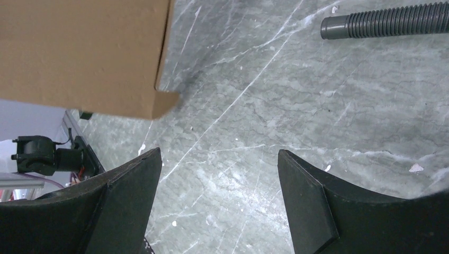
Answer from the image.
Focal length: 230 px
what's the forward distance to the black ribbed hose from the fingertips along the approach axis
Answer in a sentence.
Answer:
Projected onto the approach axis, the distance from the fingertips to the black ribbed hose comes to 4.9 inches.
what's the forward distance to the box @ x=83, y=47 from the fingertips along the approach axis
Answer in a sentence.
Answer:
Projected onto the approach axis, the distance from the fingertips to the box comes to 7.9 inches.
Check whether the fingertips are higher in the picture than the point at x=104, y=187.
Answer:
Yes.
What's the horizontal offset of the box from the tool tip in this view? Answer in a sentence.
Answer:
The left/right gap between the gripper fingers and the box measures 7.6 inches left.
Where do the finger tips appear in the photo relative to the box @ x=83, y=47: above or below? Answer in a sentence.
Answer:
In the photo, the finger tips are below the box @ x=83, y=47.
